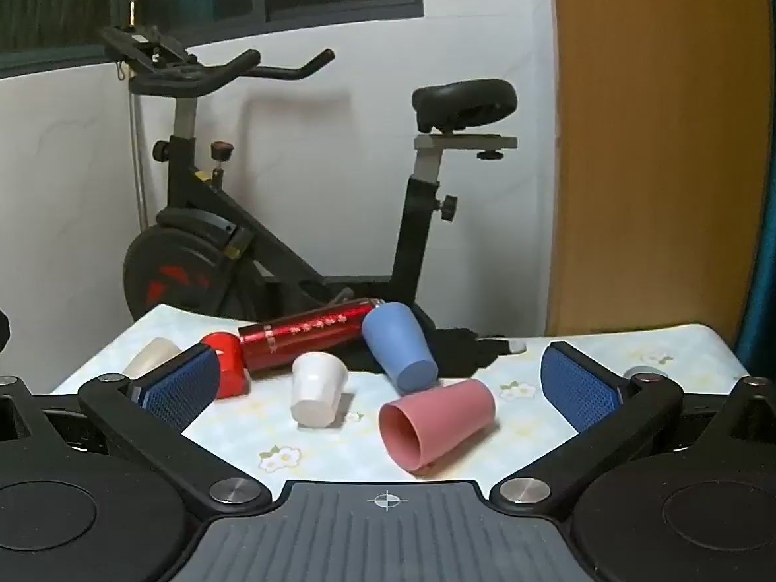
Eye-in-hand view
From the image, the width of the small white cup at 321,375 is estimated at 53 mm.
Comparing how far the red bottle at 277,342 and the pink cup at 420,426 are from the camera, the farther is the red bottle.
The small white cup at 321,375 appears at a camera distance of 501 mm.
